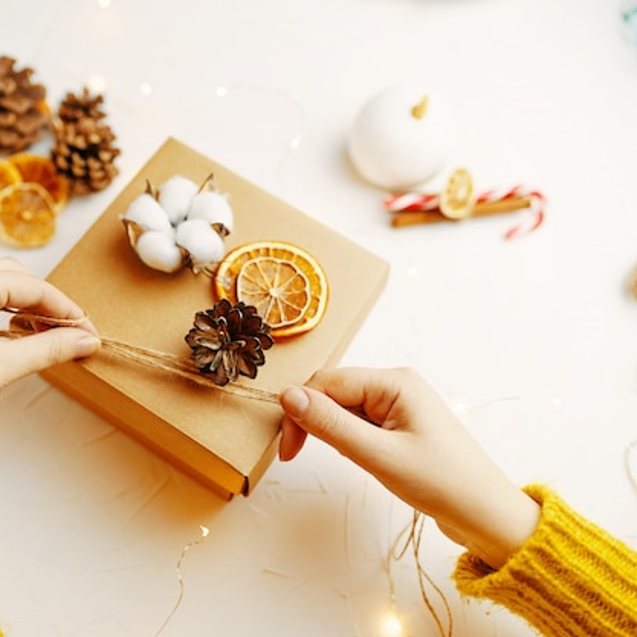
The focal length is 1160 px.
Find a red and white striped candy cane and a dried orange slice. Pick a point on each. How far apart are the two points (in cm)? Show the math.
Red and white striped candy cane: at (481, 197), depth ≈ 77.1 cm
Dried orange slice: at (275, 284), depth ≈ 67.5 cm
Gap across the image ≈ 15.6 cm
Depth gap = 77.1 − 67.5 = 9.6 cm
Total distance = √(gap across the image² + depth gap²) = √(15.6² + 9.6²) = 18.3 cm
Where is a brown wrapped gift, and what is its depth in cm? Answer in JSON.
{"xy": [171, 310], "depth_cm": 67.0}
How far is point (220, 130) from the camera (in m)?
0.795
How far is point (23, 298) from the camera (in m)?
0.618
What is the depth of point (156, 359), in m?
0.653
